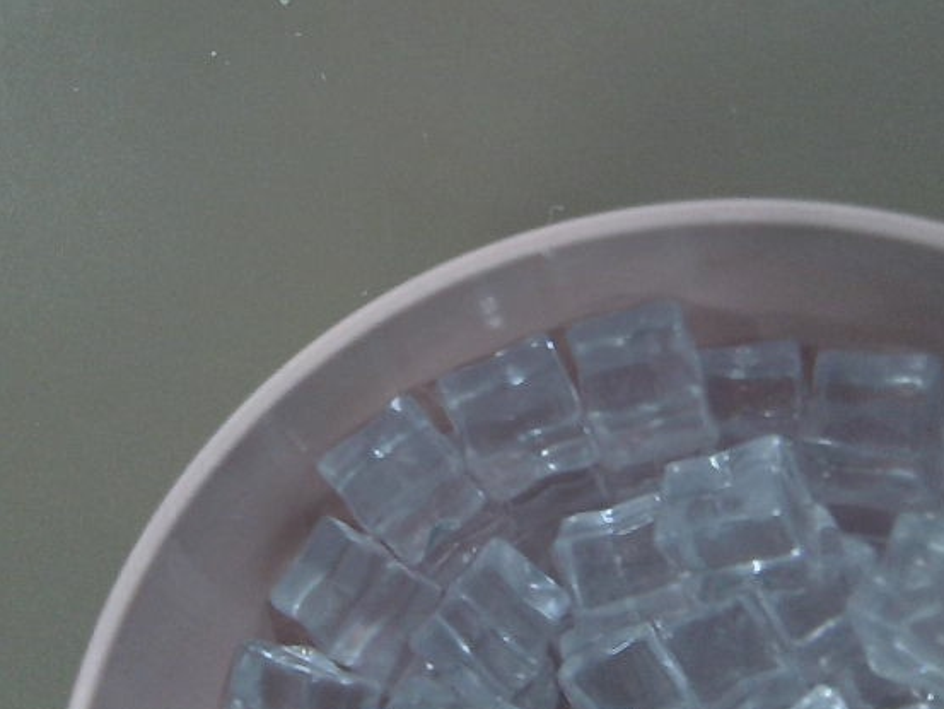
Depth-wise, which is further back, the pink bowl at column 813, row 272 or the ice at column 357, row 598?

The ice.

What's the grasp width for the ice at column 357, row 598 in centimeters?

Approximately 2.7cm.

